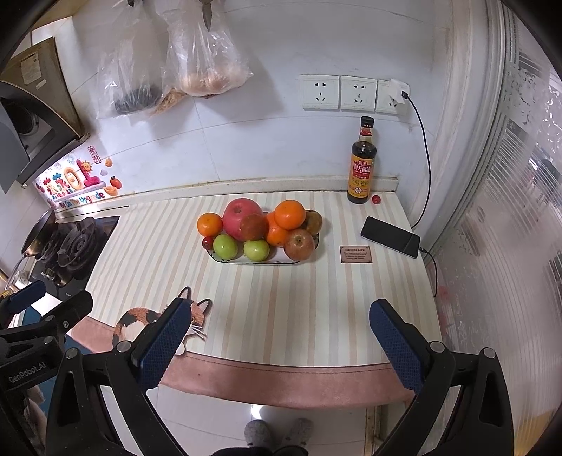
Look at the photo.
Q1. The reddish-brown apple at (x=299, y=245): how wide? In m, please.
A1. ~0.060 m.

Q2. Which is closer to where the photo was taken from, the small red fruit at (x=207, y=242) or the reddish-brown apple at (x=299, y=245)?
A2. The reddish-brown apple.

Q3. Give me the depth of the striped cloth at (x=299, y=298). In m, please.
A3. ~0.433 m.

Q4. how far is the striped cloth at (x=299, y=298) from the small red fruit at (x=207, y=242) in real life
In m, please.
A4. ~0.242 m.

